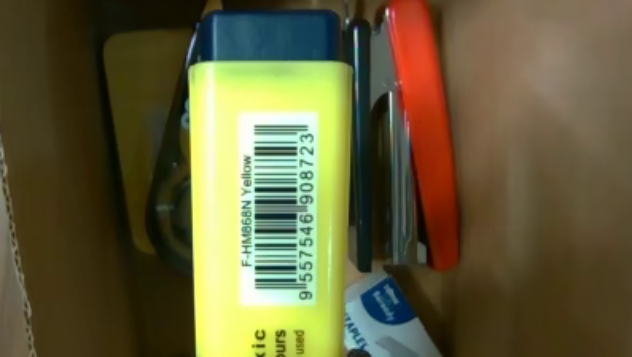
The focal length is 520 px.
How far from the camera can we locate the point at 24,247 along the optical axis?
102 millimetres

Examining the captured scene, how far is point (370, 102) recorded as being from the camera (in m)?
0.193

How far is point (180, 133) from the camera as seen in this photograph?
172mm

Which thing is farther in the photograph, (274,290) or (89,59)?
(89,59)

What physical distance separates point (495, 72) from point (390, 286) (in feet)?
0.290

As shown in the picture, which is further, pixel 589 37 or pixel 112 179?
pixel 112 179

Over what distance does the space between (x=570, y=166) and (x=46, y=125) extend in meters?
0.135

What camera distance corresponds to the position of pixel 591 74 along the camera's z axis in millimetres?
134

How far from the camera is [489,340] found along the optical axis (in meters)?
0.190

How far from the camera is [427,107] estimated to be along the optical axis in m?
0.195

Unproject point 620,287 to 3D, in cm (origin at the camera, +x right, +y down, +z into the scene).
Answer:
(7.3, 2.7, 13.1)

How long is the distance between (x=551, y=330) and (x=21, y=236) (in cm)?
14.5

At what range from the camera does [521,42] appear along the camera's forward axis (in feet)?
0.526

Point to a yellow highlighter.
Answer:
(257, 193)

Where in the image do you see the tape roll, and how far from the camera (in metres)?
[175, 217], 0.175 metres

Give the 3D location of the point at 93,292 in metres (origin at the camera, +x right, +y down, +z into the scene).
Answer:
(-0.067, 0.034, 0.147)

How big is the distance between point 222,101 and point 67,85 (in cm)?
8.9

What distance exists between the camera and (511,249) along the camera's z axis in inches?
6.81

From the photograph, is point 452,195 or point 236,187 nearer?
point 236,187

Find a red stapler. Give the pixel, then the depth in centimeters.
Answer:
(421, 128), 19.5 centimeters
